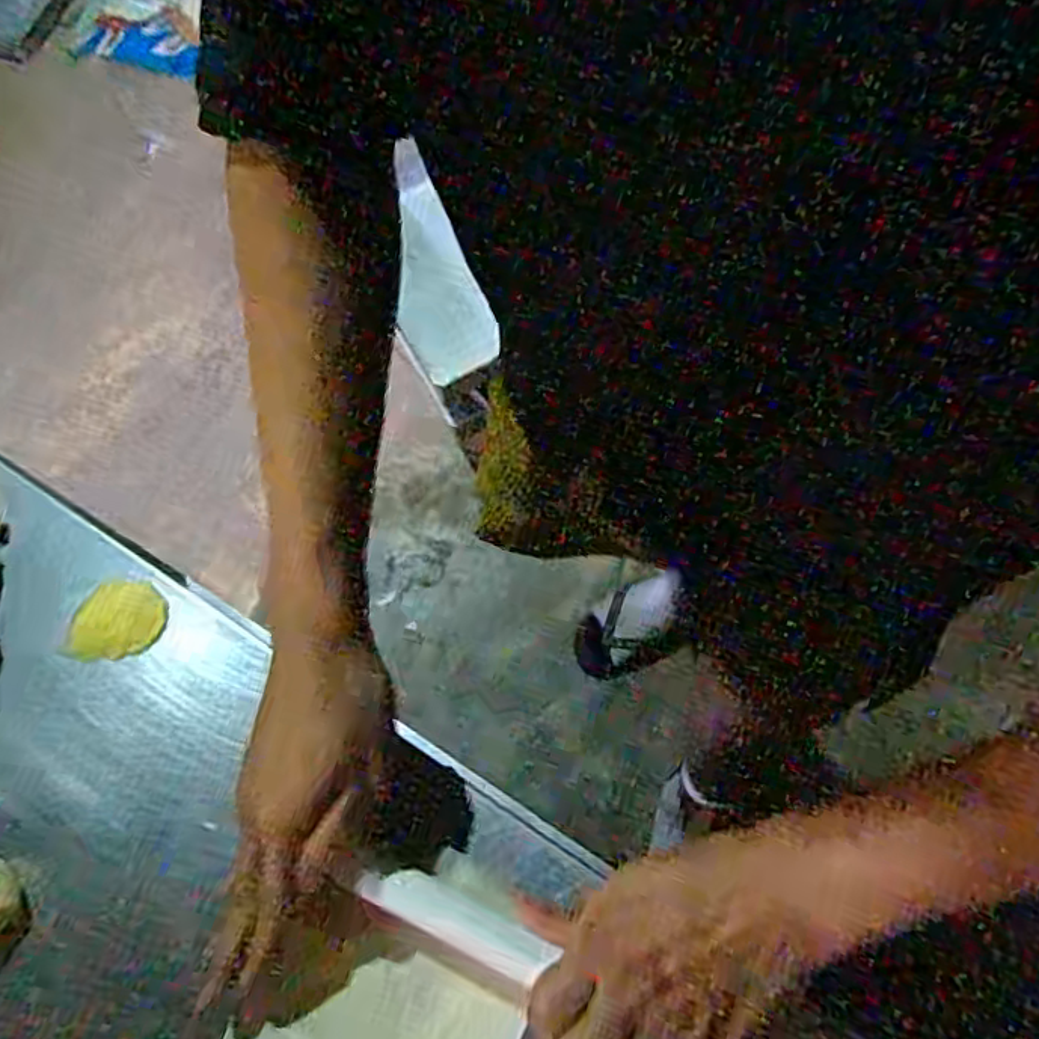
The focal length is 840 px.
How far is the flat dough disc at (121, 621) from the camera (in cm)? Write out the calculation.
Edge pixels: (69, 621), (167, 621)
Physical size ≈ 5.8 cm
Size in the image = 167 − 69 = 98 px
Distance = focal length × physical size / size in the image = 840 × 5.8 / 98 = 49.7 cm
